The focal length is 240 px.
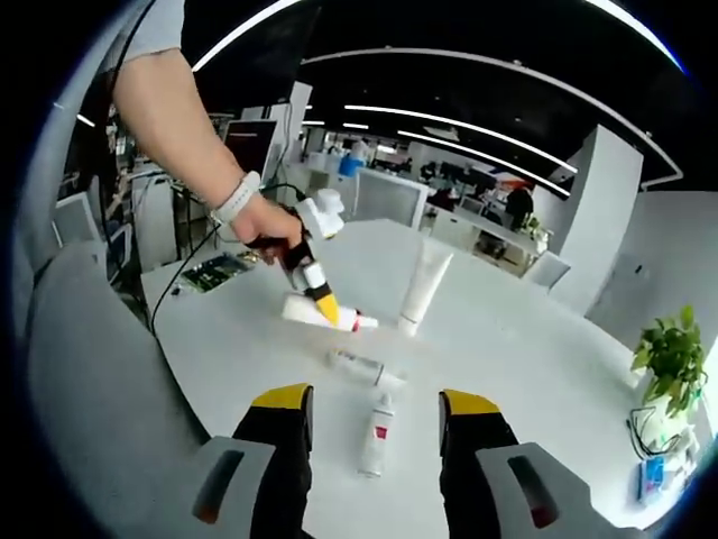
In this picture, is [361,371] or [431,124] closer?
[361,371]

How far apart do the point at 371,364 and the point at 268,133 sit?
0.771 m

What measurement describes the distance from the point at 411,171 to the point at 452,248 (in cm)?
477.6

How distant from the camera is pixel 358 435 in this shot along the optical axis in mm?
245

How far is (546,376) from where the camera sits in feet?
1.344

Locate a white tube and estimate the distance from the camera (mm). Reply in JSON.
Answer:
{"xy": [423, 285], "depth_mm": 399}

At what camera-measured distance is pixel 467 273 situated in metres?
0.845

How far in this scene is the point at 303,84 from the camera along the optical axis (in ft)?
11.088

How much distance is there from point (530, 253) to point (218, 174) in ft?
8.651

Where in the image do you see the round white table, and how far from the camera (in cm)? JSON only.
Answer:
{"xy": [528, 371], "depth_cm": 42.0}

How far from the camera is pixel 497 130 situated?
140.53 inches

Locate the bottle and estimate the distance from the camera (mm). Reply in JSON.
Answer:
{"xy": [337, 317], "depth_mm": 342}

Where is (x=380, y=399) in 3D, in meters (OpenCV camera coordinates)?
(0.009, 0.164, 0.301)

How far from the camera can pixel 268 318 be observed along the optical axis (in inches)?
15.10

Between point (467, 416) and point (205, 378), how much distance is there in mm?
319

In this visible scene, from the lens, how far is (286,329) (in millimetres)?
374

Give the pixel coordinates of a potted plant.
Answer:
(673, 355)

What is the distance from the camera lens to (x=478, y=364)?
41.2cm

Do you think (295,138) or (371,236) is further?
(295,138)

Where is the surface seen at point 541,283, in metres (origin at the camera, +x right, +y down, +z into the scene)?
(1.308, 0.018, 1.534)

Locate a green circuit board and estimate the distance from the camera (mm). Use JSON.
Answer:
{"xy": [217, 270], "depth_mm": 456}

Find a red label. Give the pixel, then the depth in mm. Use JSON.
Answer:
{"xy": [379, 432], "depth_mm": 227}

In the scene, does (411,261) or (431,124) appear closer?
(411,261)
